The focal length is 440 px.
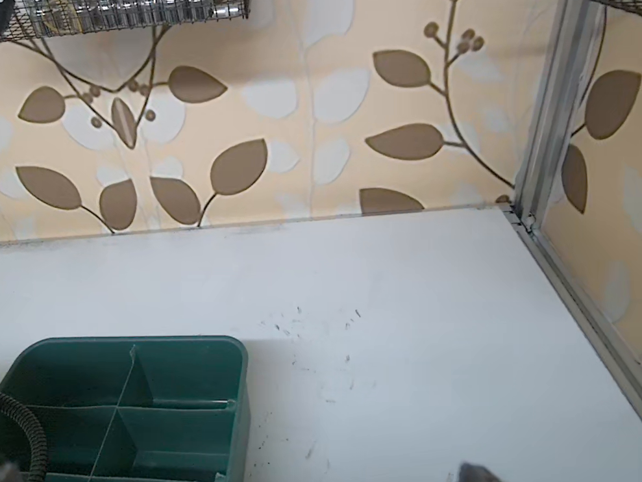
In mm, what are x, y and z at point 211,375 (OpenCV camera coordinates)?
(-110, 125, 419)

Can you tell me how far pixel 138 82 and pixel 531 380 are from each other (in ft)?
1.94

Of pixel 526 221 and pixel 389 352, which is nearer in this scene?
pixel 389 352

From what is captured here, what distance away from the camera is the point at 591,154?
2.017 ft

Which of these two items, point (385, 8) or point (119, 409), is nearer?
point (119, 409)

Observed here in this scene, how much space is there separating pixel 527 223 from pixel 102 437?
638 millimetres

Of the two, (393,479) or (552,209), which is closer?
(393,479)

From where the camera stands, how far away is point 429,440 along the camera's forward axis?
41.8 cm

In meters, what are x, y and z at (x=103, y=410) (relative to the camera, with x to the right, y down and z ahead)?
(-0.192, 0.140, 0.354)

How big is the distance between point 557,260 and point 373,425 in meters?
0.39

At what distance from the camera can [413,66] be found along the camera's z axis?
620 mm

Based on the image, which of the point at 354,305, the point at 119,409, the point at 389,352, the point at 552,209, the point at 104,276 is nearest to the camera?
the point at 119,409

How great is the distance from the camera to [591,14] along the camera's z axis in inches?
22.57

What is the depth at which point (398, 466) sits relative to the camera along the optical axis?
398 mm

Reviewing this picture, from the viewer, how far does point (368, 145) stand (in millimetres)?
677

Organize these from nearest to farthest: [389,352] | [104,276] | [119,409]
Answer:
[119,409]
[389,352]
[104,276]

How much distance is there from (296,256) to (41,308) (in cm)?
37.6

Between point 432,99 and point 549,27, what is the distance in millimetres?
147

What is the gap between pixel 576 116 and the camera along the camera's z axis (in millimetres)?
641

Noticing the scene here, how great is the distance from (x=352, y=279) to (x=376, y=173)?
0.609 ft

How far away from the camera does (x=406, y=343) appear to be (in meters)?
0.51

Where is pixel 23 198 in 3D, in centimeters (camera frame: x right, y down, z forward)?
(-52.4, -7.0, 68.5)

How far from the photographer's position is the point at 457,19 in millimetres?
593
